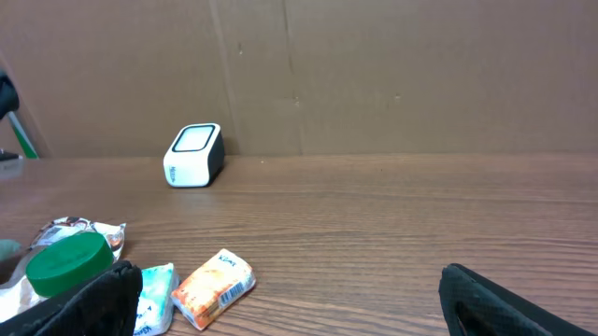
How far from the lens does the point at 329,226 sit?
41.8 cm

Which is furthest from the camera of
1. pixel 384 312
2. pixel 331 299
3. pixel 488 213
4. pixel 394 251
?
pixel 488 213

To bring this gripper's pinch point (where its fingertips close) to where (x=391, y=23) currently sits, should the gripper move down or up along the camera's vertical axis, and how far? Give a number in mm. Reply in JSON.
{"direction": "up", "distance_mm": 278}

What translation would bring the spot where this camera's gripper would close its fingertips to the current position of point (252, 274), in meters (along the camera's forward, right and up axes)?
(0.231, -0.047, -0.082)

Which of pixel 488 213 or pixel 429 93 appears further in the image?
pixel 429 93

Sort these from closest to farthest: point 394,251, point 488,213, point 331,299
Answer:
1. point 331,299
2. point 394,251
3. point 488,213

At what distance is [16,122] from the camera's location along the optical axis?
878 mm

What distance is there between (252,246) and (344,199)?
163 mm

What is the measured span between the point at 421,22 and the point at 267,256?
445mm

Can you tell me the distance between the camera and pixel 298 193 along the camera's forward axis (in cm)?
50.8

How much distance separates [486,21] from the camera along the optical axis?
0.477 m

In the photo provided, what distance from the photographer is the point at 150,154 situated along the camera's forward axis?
0.777m

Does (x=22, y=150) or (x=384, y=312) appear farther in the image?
(x=22, y=150)

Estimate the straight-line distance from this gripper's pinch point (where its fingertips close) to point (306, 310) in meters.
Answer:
0.231

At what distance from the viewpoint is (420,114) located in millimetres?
563

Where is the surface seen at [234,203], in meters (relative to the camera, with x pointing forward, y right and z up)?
(0.505, -0.103, -0.060)

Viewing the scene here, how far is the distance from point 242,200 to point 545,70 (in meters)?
0.538

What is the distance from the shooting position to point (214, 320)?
0.989ft

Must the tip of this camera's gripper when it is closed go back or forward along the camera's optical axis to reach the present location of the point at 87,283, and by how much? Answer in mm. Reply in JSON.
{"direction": "back", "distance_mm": 19}

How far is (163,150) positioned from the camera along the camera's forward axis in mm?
759

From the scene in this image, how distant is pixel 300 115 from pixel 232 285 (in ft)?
1.292

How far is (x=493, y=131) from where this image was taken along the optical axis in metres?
0.545

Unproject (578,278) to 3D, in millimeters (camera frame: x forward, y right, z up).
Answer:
(294, 276, -109)

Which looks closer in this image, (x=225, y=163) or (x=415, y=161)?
(x=415, y=161)

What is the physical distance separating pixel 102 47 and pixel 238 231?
0.567 m

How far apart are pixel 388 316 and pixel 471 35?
0.457 metres

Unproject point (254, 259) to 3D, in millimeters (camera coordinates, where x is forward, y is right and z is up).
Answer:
(375, -52, -114)
